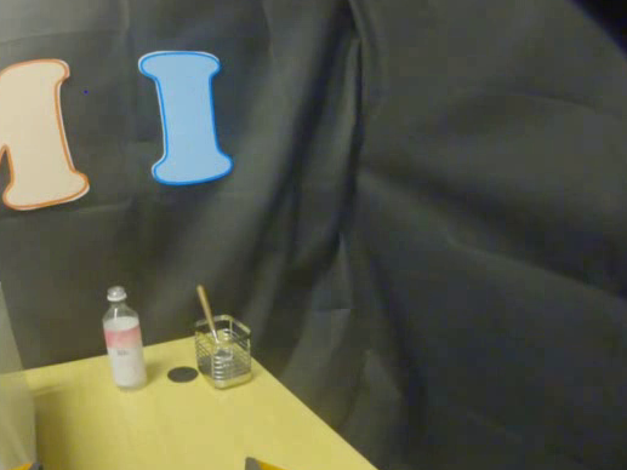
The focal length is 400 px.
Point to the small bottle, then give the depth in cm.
(x=123, y=338), 53.4 centimetres

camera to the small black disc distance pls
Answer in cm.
Approximately 61.1 centimetres.

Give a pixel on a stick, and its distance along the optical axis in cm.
(x=205, y=304), 66.0 centimetres

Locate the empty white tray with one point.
I can't answer that: there isn't an empty white tray in the photo.

